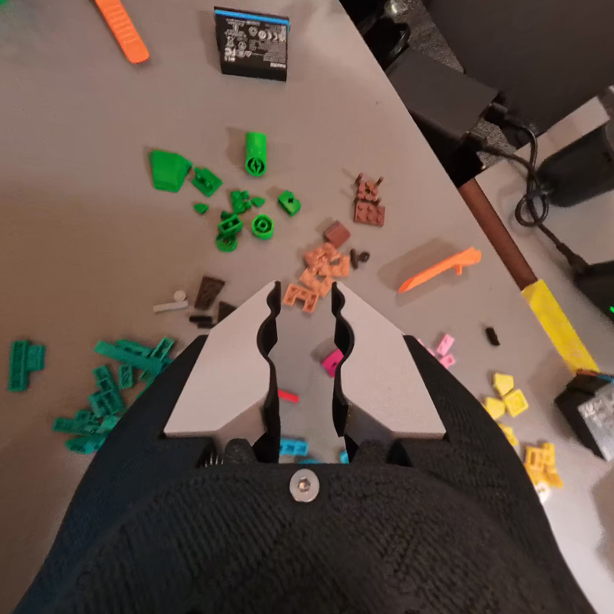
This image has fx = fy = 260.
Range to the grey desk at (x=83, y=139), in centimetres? 18.5
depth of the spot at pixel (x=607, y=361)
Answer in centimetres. 22.8
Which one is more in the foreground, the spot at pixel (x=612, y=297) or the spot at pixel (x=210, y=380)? spot at pixel (x=210, y=380)
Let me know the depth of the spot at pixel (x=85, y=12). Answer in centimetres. 19.1
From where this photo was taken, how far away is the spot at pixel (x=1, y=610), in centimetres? 16.2
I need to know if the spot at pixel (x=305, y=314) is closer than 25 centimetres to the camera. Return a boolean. True
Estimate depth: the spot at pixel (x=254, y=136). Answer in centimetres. 18.6
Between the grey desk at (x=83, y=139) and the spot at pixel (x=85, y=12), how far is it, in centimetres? 9.8
